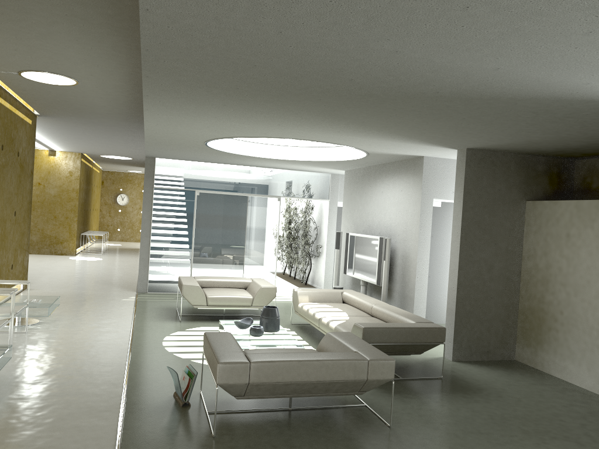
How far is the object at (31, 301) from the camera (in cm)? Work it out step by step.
Opposite edges: (24, 301), (41, 300)
True size ≈ 24.1 cm
Apparent size = √((41 - 24)² + (301 - 300)²) = 17 px
Focal length ≈ 520 px
Distance from the camera = focal length × true size / apparent size = 520 × 24.1 / 17 = 737.2 cm
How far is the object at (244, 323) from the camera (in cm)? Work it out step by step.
Opposite edges: (235, 324), (253, 320)
True size ≈ 24.4 cm
Apparent size = √((253 - 235)² + (324 - 320)²) = 18 px
Distance from the camera = focal length × true size / apparent size = 520 × 24.4 / 18 = 704.9 cm
